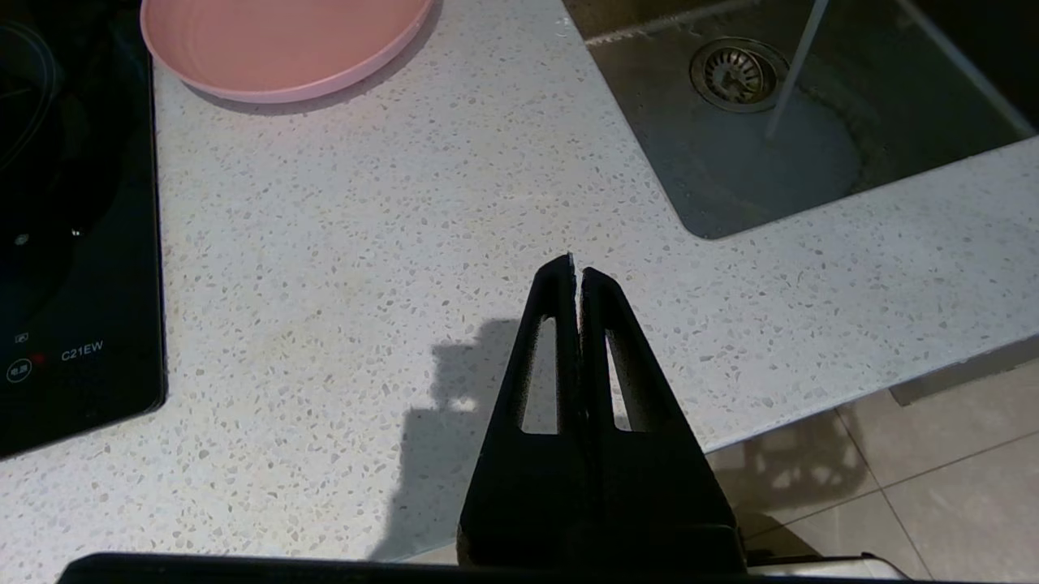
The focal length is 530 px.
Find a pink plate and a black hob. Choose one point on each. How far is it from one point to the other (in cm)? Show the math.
Pink plate: at (265, 51), depth ~ 35.7 cm
Black hob: at (81, 290), depth ~ 28.8 cm
Gap across the image ~ 17.9 cm
Depth gap = 35.7 - 28.8 = 6.9 cm
Total distance = sqrt(gap across the image**2 + depth gap**2) = sqrt(17.9**2 + 6.9**2) = 19.2 cm
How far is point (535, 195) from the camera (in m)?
0.309
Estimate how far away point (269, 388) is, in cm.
27.1
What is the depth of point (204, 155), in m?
0.329
